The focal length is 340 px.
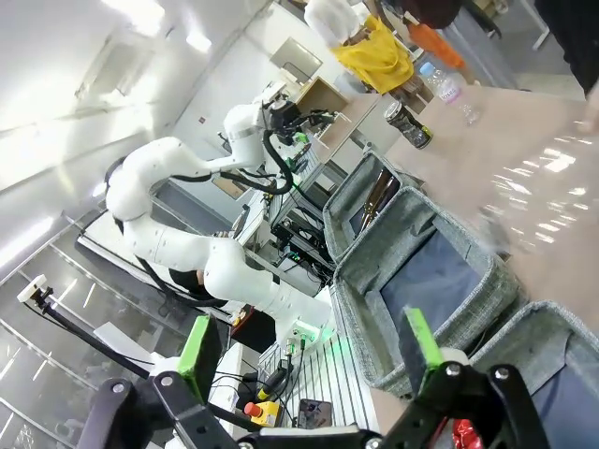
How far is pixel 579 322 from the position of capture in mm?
201

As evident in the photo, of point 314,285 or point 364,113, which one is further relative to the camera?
point 314,285

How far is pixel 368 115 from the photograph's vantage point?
81.78 inches

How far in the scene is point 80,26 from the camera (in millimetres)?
1543

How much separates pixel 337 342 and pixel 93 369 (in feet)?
10.934

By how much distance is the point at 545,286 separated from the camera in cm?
33.7

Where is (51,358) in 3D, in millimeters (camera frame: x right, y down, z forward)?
(-2592, 1324, 2702)

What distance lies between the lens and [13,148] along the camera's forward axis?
5.703 ft

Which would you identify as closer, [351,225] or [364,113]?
[351,225]

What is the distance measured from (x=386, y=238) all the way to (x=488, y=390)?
0.534 m

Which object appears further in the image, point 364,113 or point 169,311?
point 169,311

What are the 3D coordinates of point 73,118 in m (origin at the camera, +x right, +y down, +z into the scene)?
(-1.879, -0.938, 2.269)

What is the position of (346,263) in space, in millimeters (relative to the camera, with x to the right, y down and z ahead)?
(84, 58, 616)

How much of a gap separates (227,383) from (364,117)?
5.673 feet

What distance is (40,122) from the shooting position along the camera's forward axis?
1.861 m

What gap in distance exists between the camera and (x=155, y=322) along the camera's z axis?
13.043 feet

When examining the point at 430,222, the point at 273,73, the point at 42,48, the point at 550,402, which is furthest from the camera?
the point at 273,73

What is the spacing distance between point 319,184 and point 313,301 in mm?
1659

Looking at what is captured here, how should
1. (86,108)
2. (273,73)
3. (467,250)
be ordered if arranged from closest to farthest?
(467,250)
(86,108)
(273,73)

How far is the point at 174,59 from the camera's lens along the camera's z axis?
327.5cm

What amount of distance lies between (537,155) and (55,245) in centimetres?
468.6

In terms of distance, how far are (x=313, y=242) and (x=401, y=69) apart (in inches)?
55.15

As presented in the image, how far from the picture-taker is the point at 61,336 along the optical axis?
293.0 cm
